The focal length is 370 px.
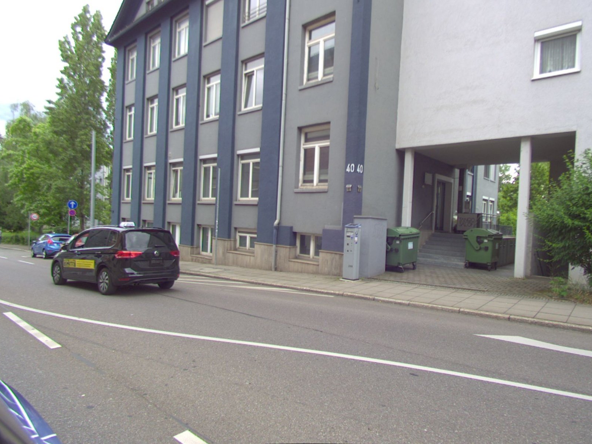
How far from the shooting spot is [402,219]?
1424 centimetres

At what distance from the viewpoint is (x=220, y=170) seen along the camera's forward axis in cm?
1666

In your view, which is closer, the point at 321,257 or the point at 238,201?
the point at 321,257

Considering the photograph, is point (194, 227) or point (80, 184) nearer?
point (194, 227)

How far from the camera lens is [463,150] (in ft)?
46.4

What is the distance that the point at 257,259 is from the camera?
14.8 meters

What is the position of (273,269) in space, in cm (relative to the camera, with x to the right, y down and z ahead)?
(-84, 177, 1409)

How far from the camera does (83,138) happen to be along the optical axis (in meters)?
32.8

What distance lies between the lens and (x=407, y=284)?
403 inches

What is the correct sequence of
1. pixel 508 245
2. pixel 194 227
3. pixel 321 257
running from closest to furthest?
pixel 321 257
pixel 508 245
pixel 194 227

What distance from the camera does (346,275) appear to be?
36.5 ft

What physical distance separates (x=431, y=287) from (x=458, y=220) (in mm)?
8930

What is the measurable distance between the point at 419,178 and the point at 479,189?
64.1 feet

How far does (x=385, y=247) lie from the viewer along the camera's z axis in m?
12.0

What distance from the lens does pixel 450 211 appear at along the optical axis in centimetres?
1790

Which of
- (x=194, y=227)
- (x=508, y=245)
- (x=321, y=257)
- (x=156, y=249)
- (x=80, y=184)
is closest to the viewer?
(x=156, y=249)

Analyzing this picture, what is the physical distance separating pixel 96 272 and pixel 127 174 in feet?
55.0

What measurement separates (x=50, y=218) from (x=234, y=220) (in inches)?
1178

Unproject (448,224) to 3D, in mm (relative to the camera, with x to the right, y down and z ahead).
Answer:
(7537, 98, 17911)

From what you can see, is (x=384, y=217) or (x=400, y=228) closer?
(x=400, y=228)

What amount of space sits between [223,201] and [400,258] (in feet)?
27.2

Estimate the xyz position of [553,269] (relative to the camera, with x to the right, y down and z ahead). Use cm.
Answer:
(1039, 187, 1449)

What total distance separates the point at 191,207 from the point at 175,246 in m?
10.0
